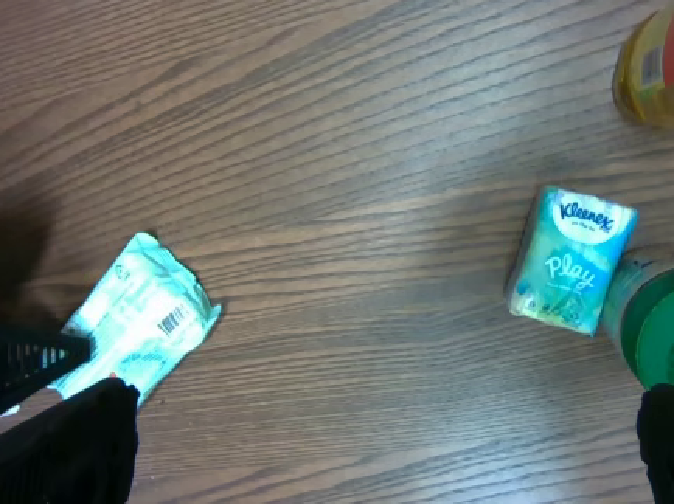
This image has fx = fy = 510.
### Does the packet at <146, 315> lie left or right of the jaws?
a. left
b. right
a.

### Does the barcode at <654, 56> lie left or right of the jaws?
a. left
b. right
b.

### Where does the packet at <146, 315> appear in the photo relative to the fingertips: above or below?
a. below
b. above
b.

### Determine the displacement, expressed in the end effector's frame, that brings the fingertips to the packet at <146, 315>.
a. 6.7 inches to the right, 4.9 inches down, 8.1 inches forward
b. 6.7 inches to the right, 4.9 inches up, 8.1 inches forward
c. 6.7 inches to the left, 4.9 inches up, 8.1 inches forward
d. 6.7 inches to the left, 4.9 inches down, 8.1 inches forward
d.

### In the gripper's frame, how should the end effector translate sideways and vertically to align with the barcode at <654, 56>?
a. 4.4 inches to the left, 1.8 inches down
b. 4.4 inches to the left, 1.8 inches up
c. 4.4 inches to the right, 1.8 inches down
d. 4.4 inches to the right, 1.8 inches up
d.

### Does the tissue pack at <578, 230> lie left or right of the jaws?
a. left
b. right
b.

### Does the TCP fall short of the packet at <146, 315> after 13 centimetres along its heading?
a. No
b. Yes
b.

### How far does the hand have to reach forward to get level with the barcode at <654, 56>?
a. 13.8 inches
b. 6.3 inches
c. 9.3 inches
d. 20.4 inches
b.

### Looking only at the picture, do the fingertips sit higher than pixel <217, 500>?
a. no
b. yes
b.

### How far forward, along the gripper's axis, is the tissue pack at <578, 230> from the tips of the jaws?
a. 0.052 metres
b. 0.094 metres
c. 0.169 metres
c.

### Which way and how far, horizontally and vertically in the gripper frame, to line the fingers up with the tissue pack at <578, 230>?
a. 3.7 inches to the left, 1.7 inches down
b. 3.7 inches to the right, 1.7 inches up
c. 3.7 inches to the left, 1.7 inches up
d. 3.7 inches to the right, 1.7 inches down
d.

